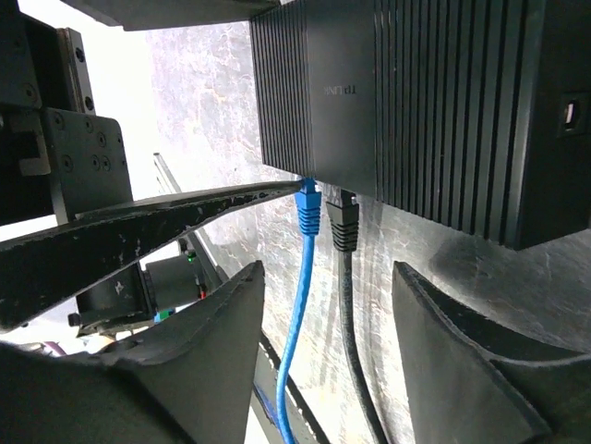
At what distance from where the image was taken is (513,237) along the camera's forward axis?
0.08 meters

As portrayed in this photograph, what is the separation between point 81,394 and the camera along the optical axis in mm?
47

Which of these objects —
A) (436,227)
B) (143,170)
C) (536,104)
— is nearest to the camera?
(536,104)

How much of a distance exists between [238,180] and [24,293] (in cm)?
22.9

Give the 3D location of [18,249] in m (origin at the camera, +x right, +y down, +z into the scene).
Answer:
(-0.071, 0.007, 0.108)

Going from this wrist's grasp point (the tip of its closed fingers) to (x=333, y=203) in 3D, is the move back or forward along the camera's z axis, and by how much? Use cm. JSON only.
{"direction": "forward", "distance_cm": 2.0}

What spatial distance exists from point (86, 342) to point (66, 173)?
0.36 metres

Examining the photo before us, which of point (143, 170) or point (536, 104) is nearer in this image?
point (536, 104)

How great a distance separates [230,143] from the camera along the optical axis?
32.9cm

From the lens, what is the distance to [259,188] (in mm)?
167

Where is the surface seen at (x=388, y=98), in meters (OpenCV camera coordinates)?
(0.026, -0.034, 0.109)

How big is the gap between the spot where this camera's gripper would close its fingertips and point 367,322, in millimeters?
60

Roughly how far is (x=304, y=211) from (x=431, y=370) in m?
0.12

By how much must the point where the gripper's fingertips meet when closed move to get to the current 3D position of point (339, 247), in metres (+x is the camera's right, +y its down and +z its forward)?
(0.007, -0.007, 0.025)

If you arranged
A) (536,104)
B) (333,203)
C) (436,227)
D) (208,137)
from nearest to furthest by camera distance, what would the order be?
(536,104) < (436,227) < (333,203) < (208,137)

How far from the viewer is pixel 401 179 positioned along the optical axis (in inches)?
4.36

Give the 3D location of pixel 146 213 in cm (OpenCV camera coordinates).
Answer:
(-5.0, -0.3, 14.1)

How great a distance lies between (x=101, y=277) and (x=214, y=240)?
1.054 ft

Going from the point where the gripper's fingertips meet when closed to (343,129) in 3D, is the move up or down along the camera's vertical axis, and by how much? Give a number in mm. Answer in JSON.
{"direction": "up", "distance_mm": 48}

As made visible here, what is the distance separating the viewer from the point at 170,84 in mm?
492

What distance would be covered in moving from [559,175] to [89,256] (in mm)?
128

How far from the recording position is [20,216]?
14.8 cm

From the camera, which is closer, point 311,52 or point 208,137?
point 311,52

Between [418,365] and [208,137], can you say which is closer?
[418,365]

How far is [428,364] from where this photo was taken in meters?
0.09

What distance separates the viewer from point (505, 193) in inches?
3.16

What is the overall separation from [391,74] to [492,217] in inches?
1.88
